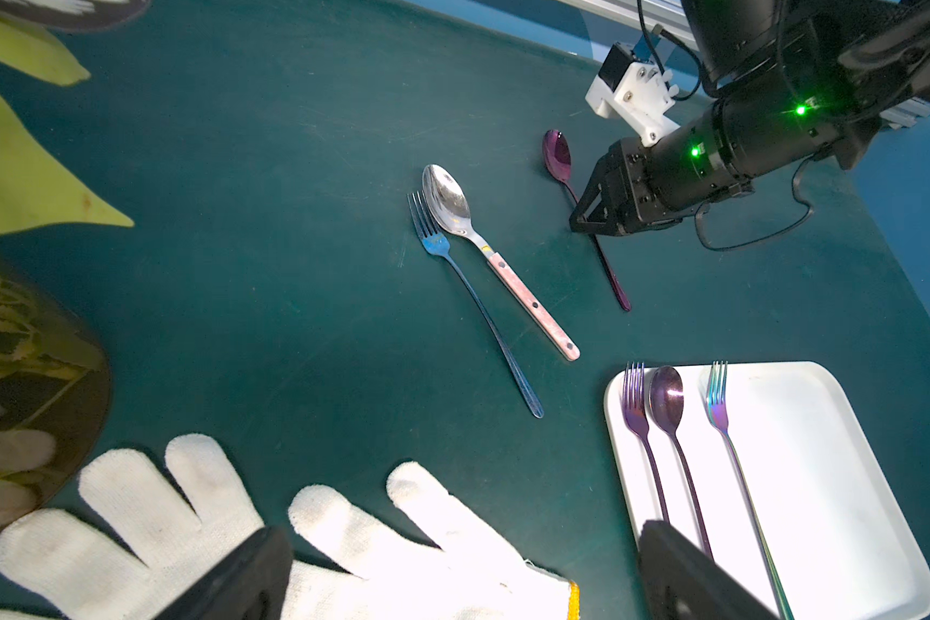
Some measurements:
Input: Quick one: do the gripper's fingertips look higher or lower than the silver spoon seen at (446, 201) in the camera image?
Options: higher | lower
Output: lower
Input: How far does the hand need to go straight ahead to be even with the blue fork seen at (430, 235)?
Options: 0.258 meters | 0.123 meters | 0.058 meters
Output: 0.258 meters
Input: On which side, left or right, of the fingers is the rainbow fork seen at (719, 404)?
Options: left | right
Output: right
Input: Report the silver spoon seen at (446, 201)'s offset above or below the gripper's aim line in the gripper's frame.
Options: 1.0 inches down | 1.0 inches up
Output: 1.0 inches up
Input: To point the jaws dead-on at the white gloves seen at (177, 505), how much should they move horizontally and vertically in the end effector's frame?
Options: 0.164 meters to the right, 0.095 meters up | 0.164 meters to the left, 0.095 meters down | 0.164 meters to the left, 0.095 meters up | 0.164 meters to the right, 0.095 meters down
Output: 0.164 meters to the left, 0.095 meters down
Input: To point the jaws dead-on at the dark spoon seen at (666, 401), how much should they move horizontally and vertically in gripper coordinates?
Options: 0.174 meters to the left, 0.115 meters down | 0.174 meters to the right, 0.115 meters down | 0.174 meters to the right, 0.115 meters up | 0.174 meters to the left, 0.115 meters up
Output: 0.174 meters to the right, 0.115 meters down
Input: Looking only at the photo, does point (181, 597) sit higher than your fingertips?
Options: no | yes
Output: no
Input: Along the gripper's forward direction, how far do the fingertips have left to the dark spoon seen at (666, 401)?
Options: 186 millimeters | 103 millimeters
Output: 186 millimeters
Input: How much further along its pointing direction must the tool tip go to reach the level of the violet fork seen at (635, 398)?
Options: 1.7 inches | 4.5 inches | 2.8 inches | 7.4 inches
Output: 7.4 inches
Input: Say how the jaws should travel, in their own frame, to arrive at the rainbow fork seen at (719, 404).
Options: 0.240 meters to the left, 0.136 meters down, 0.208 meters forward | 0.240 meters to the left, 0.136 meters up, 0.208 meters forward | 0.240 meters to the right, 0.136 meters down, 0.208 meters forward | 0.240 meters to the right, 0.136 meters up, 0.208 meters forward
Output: 0.240 meters to the right, 0.136 meters down, 0.208 meters forward
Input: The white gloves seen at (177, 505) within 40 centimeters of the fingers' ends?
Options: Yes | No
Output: Yes
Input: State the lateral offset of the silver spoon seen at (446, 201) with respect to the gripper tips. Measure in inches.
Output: 0.7 inches to the left
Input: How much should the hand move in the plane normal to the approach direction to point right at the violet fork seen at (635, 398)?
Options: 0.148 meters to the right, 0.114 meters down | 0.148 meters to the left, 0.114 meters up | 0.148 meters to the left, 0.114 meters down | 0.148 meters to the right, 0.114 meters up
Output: 0.148 meters to the right, 0.114 meters down
